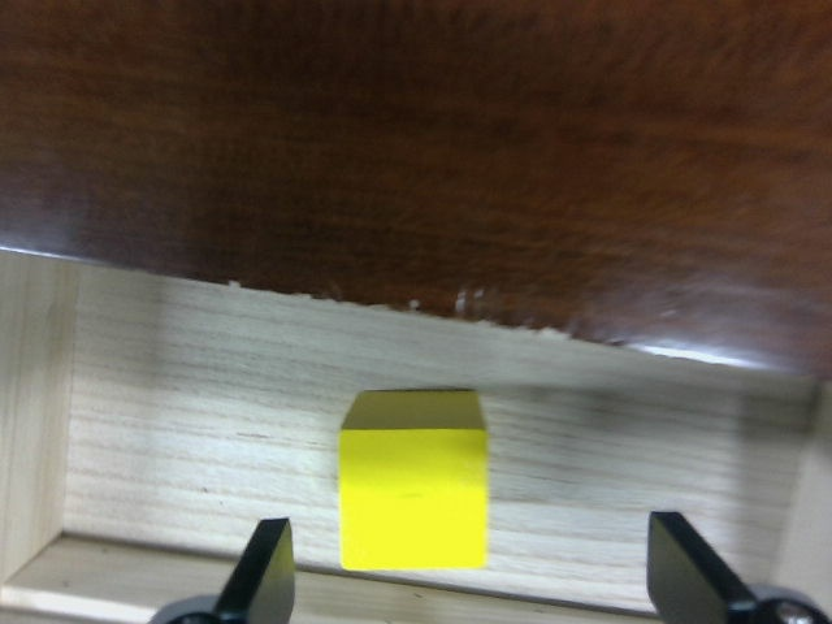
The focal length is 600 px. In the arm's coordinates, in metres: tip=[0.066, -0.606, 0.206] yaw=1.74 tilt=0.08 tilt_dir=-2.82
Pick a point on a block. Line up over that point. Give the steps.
Block: at (414, 447)
Where the gripper would land: (459, 481)
Error right in the image ~ -0.015 m
Error up in the image ~ 0.012 m
Image right, in the arm's axes = (cos(yaw), sin(yaw)) = (cos(1.74), sin(1.74)) = (-0.168, 0.986)
Image up, in the arm's axes = (-sin(yaw), cos(yaw)) = (-0.986, -0.168)
Move = error right * image right + error up * image up = -0.015 * (-0.168, 0.986) + 0.012 * (-0.986, -0.168) = (-0.009, -0.017) m
Goal = tip + move = (0.066, -0.606) + (-0.009, -0.017) = (0.057, -0.623) m
Distance to move = sqrt((-0.009)**2 + (-0.017)**2) = 0.019 m
Lined up before the move (within 0.02 m)? 0.019 < 0.02, so yes
